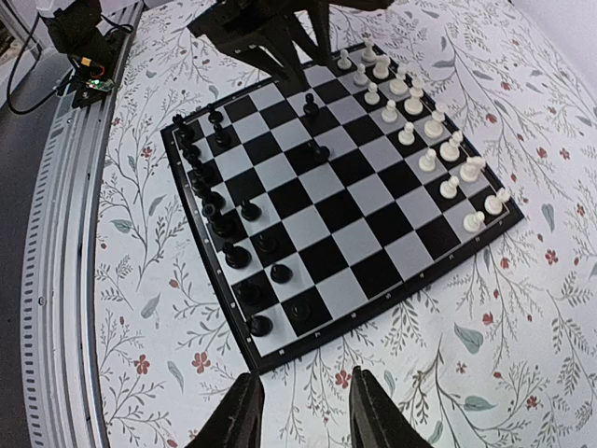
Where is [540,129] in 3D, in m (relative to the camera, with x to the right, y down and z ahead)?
(0.297, -0.114, 0.304)

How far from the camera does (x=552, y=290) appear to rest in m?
0.238

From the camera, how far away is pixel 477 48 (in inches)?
14.25

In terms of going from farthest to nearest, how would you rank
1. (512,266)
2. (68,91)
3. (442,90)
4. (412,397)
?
(68,91)
(442,90)
(512,266)
(412,397)

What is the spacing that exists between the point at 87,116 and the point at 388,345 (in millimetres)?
496

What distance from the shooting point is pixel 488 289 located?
24.9 cm

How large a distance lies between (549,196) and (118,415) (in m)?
0.500

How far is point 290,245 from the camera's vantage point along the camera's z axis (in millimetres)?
266

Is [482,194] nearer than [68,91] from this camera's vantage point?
Yes

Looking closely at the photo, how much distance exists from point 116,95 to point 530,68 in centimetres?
61.5

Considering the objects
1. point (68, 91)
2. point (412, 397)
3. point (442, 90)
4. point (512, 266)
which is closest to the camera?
point (412, 397)

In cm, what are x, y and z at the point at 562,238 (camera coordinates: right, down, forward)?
(27.5, 1.7, 25.4)

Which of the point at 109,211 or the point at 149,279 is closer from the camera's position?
the point at 149,279

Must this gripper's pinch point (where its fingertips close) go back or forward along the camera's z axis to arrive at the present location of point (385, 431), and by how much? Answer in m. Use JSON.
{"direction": "back", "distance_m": 0.034}

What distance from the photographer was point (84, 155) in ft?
1.176

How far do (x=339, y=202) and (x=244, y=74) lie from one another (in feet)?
0.732

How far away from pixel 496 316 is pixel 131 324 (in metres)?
0.343

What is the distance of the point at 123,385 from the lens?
248 millimetres

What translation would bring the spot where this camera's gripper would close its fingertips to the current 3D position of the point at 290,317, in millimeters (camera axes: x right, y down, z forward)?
(-9, 24, 152)

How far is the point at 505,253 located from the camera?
0.258m

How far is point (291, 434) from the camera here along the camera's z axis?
223mm

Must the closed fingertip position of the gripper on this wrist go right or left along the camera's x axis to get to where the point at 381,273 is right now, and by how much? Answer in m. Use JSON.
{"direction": "right", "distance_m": 0.064}

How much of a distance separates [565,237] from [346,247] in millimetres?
241

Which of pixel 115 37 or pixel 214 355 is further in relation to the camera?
pixel 115 37

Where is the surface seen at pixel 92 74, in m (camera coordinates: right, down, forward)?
(-0.329, -0.235, 0.395)

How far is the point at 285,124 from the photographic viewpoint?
314 millimetres

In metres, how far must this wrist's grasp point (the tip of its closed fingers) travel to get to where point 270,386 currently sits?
0.171
